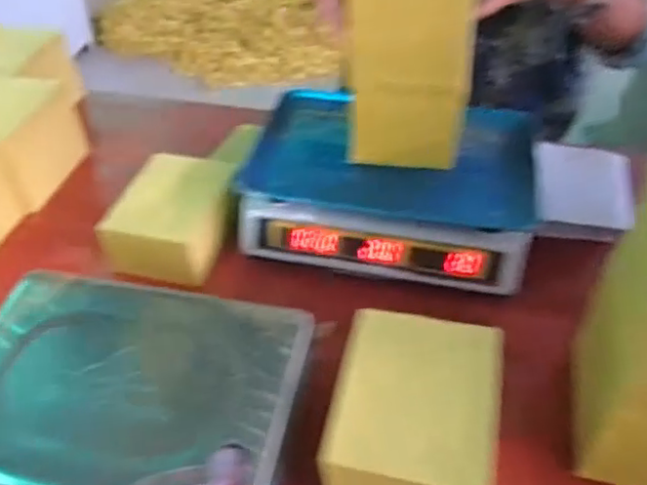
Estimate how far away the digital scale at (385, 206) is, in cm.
77.4
